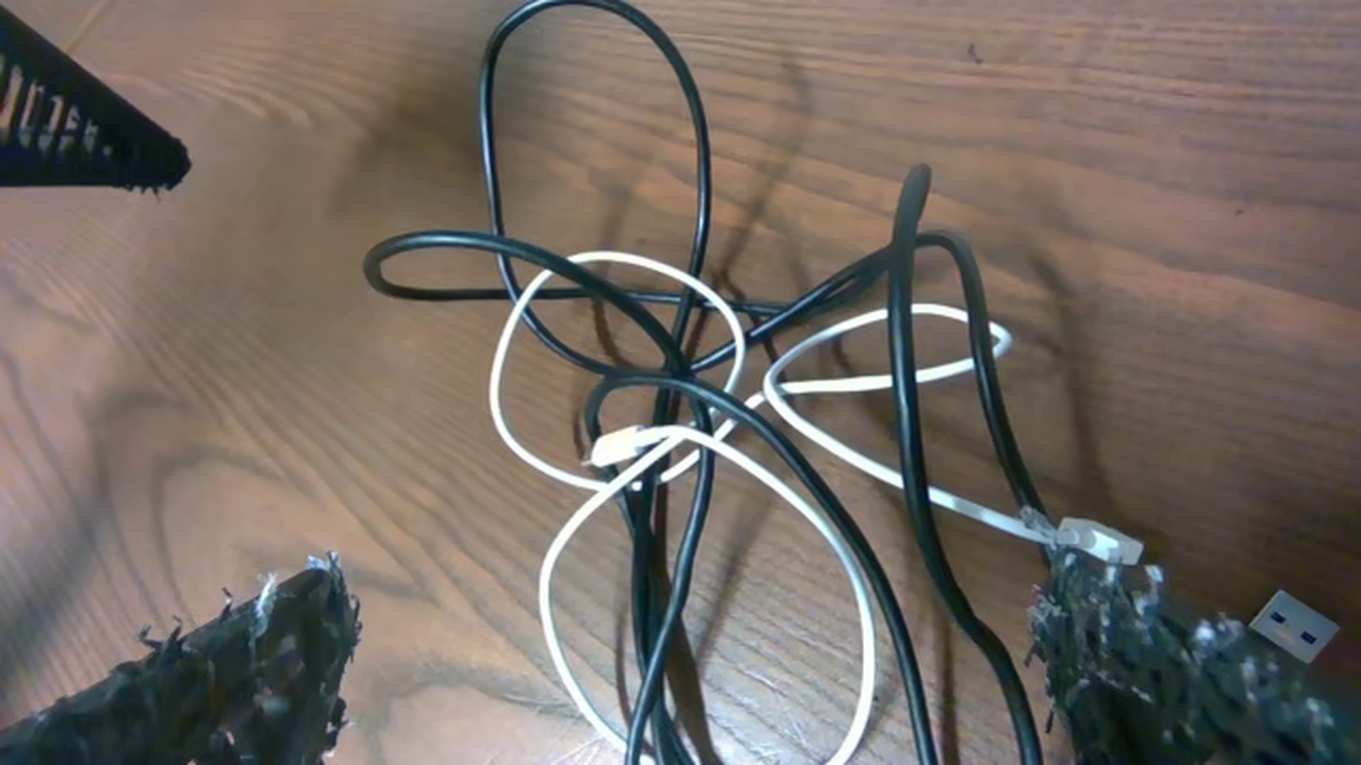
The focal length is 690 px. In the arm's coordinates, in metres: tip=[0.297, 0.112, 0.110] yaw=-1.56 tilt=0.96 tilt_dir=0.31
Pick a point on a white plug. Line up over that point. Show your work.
White plug: at (1291, 625)
Where the gripper would land: (839, 685)
Error right in the picture ≈ 0.106 m
Error up in the picture ≈ 0.011 m
Picture right, in the arm's axes = (cos(yaw), sin(yaw)) = (cos(-1.56), sin(-1.56)) = (0.011, -1.000)
Picture up, in the arm's axes = (-sin(yaw), cos(yaw)) = (1.000, 0.011)
Move = error right × picture right + error up × picture up = 0.106 × (0.011, -1.000) + 0.011 × (1.000, 0.011) = (0.012, -0.106) m
Target = tip + move = (0.297, 0.112) + (0.012, -0.106) = (0.309, 0.006) m
Distance to move = √(0.012² + (-0.106)²) = 0.107 m
Lined up to begin with (within 0.02 m)? 0.107 ≥ 0.02, so no
